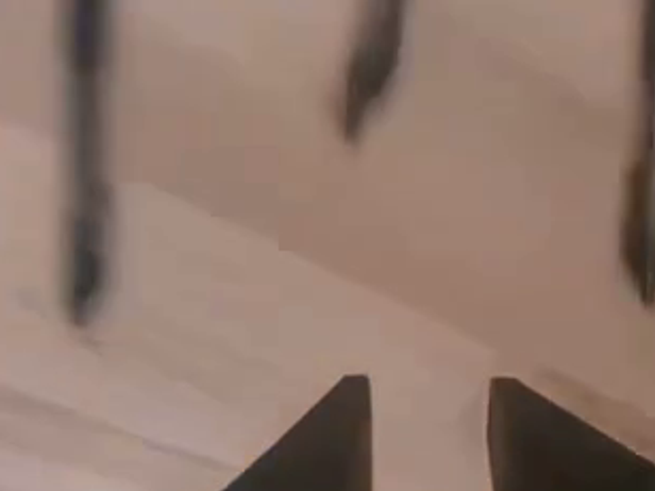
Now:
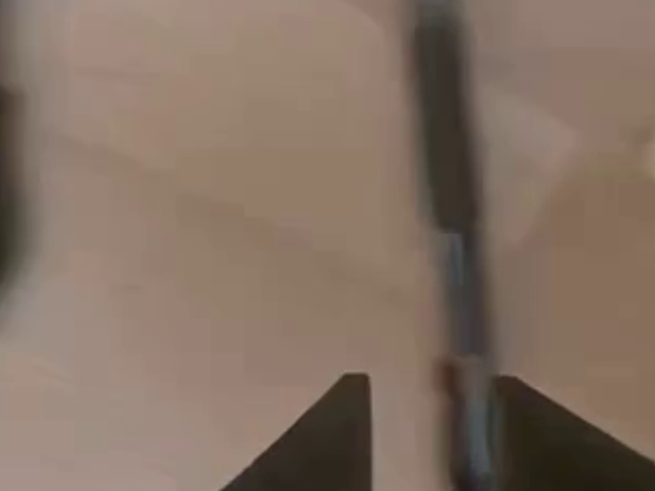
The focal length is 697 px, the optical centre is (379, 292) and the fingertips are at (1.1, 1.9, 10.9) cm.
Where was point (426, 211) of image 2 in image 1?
[642, 65]
